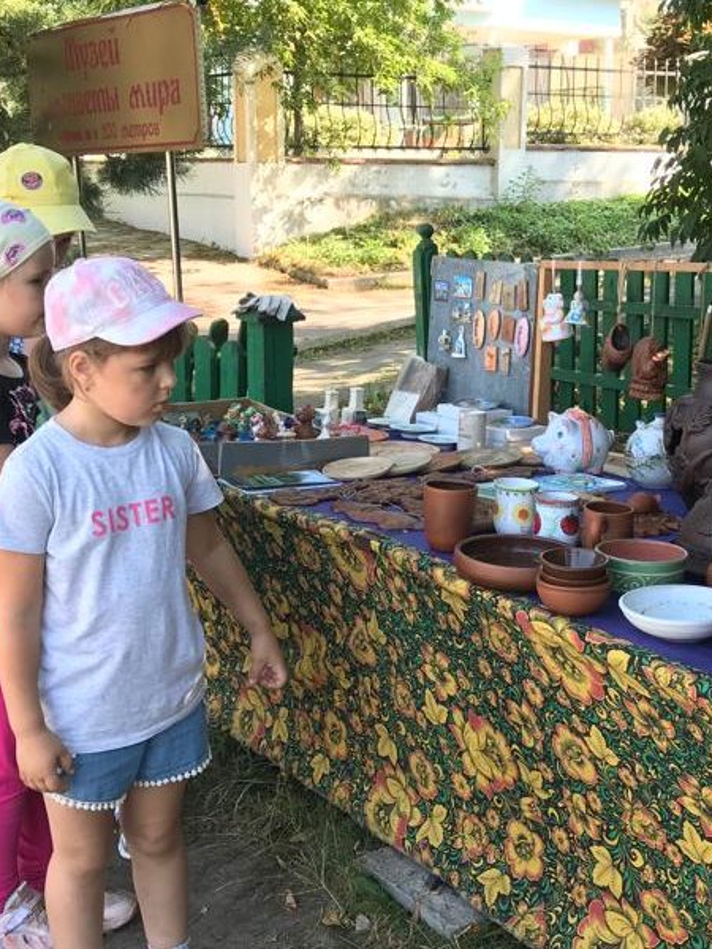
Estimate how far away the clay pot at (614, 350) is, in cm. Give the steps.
Edge pixels: (623, 322), (611, 372)
True span ≈ 15.7 cm
Span in pixels = √((623 - 611)² + (372 - 322)²) = 51 px
Focal length ≈ 1180 px
Distance from the camera = focal length · true span / span in pixels = 1180 · 15.7 / 51 = 363.3 cm
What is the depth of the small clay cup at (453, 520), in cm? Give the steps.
Edge pixels: (449, 478), (449, 553)
True span ≈ 15.9 cm
Span in pixels = 553 - 478 = 75 px
Distance from the camera = focal length · true span / span in pixels = 1180 · 15.9 / 75 = 250.2 cm
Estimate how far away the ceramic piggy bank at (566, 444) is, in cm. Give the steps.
Edge pixels: (531, 442), (611, 442)
True span ≈ 20.8 cm
Span in pixels = 611 - 531 = 80 px
Distance from the camera = focal length · true span / span in pixels = 1180 · 20.8 / 80 = 306.8 cm
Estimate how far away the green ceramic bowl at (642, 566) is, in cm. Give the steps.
Edge pixels: (608, 568), (687, 553)
True span ≈ 15.3 cm
Span in pixels = √((687 - 608)² + (568 - 553)²) = 80 px
Distance from the camera = focal length · true span / span in pixels = 1180 · 15.3 / 80 = 225.7 cm
